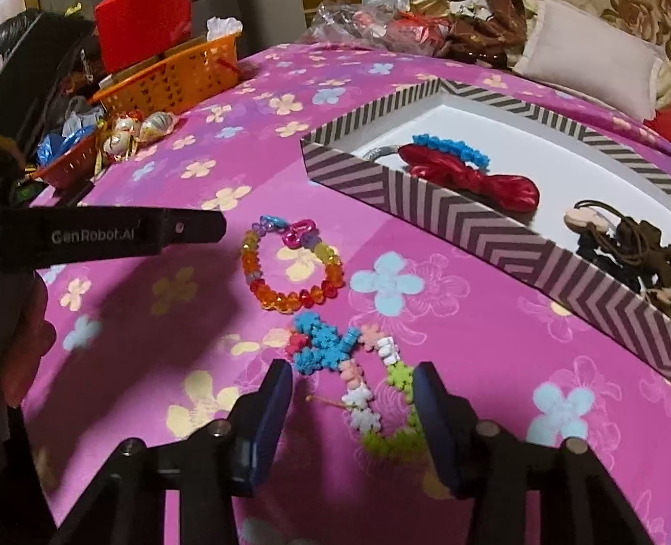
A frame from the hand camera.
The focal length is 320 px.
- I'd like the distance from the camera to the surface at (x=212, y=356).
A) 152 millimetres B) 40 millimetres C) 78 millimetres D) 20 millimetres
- A
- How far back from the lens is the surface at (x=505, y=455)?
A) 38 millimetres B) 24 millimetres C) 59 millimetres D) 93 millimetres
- C
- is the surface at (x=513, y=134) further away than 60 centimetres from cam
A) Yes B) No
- B
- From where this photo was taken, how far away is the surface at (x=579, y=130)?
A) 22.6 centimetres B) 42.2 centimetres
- A
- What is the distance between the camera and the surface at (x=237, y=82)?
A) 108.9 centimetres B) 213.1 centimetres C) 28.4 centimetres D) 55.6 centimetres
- D
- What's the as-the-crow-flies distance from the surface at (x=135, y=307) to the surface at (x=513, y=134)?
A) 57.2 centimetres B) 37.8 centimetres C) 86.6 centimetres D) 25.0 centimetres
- B
